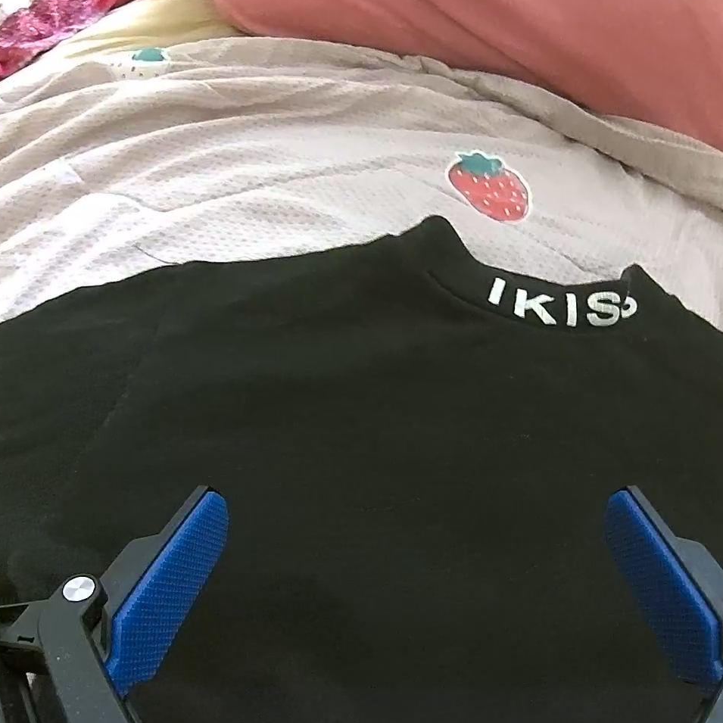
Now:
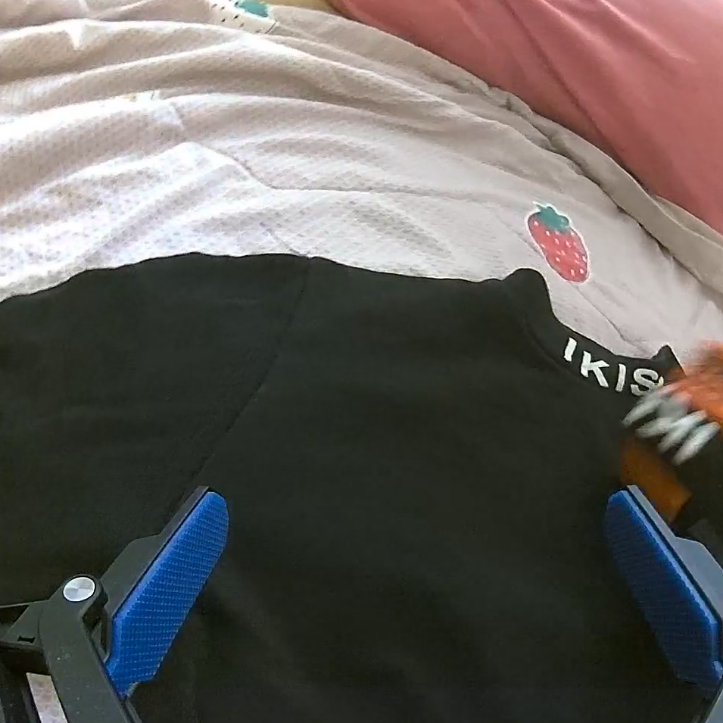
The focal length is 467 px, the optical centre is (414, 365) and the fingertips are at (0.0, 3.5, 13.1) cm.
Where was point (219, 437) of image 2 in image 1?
[84, 444]
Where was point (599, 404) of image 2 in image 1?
[548, 347]
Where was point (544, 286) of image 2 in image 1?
[452, 230]
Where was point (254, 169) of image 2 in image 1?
[145, 199]
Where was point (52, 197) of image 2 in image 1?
out of view
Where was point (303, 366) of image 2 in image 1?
[165, 367]
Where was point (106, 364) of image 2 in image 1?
[5, 398]
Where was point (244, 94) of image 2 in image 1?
[135, 135]
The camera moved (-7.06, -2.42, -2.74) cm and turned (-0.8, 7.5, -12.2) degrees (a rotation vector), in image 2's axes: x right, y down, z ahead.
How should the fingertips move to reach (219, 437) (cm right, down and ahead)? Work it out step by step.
In image 1: (84, 444)
Lens distortion: too large to triangulate
Depth ~ 14.5 cm
Right of the camera ~ -6.5 cm
Down from the camera ~ 2.4 cm
From the fingertips = (right, down, depth) - fingertips = (-6.5, 2.4, 14.5) - (0.0, 3.5, 13.1) = (-6.5, -1.1, 1.4) cm
Is that point where the fingertips would close? no
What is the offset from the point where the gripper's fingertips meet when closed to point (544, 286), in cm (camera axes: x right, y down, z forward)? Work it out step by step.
In image 1: (452, 230)
Lens distortion: small
With the camera's turn undone = (452, 230) rotated by (0.8, -7.5, 12.2) degrees = (420, 228)
Parallax in x = 420 - 544 = -124 px
Pixels from centre = 420 - 414 = 6 px
Depth = (focal length * move right - pixels from centre * move ahead) / parallax = (467 * (-7.06) - 6 * (-2.74)) / (-124) = (-3297.02 - (-16.44)) / (-124) = -3280.58 / (-124) = 26.5 cm
Right of the camera ~ 7.7 cm
Down from the camera ~ -4.7 cm
From the fingertips = (right, down, depth) - fingertips = (7.7, -4.7, 26.5) - (0.0, 3.5, 13.1) = (7.7, -8.2, 13.4) cm
Is that point where the fingertips would close? no
